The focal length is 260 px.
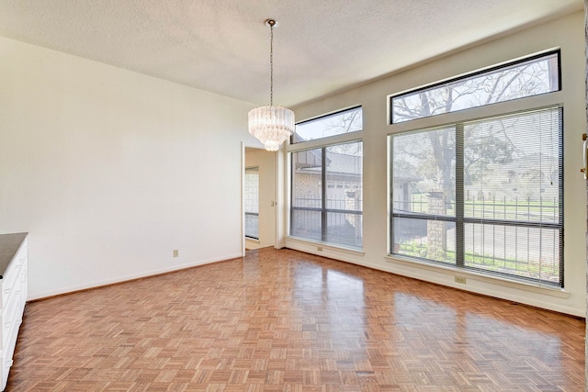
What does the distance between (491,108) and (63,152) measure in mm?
5449

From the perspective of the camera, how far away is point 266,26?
2850 mm

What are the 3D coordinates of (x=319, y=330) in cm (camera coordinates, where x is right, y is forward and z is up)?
(24, 251, -128)

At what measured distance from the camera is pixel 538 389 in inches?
68.7

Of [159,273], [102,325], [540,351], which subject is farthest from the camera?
[159,273]

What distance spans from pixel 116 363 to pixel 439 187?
4099 millimetres

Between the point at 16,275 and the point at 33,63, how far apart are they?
265cm

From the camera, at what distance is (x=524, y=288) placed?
3.02 meters

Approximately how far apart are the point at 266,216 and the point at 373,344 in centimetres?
443

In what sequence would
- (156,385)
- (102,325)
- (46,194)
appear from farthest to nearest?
(46,194) → (102,325) → (156,385)

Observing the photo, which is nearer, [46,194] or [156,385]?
[156,385]

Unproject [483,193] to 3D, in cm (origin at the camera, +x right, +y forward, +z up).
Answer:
(240, 331, 3)

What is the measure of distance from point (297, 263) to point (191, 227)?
6.60ft

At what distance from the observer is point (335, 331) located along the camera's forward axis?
2473mm

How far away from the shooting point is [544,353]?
2123mm

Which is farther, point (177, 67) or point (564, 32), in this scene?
point (177, 67)

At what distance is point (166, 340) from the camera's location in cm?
235

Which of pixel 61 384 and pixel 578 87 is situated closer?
pixel 61 384

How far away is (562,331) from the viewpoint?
8.03ft

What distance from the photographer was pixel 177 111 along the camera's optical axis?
174 inches

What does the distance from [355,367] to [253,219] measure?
5.52 meters

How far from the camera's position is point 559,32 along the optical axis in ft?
9.05

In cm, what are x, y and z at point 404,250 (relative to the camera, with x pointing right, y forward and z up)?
(176, 418, -86)
